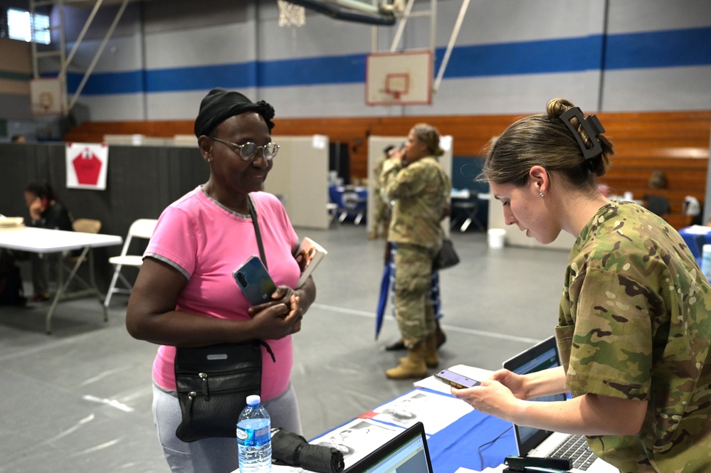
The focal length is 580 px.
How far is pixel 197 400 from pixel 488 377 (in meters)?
0.73

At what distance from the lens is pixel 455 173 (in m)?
11.5

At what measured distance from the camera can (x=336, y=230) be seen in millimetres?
10945

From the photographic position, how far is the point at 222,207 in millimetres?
1589

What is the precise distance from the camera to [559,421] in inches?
38.3

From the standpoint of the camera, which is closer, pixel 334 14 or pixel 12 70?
pixel 334 14

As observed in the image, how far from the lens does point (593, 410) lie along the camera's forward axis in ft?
3.04

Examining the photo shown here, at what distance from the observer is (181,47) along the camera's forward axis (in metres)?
14.6

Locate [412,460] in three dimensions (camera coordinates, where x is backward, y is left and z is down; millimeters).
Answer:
(-1226, -121, 477)

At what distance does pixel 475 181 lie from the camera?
1.30 metres

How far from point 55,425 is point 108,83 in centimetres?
1486

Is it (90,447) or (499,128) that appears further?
(499,128)

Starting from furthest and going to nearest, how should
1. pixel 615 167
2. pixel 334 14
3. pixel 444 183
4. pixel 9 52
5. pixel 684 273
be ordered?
pixel 9 52 > pixel 615 167 > pixel 334 14 > pixel 444 183 > pixel 684 273

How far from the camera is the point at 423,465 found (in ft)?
4.15

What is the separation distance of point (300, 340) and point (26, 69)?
15232 mm

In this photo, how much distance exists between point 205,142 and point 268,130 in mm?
187

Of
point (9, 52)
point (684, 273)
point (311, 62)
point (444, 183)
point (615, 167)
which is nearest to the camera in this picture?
point (684, 273)

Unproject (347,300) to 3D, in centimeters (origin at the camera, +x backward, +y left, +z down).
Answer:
(-587, 8, 65)

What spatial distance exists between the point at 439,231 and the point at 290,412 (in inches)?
99.5

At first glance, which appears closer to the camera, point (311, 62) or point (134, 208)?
point (134, 208)

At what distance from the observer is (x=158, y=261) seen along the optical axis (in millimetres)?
1437

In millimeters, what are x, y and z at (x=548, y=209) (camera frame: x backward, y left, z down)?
(-1040, -348, -49)

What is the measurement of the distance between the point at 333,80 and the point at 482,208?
4.43m
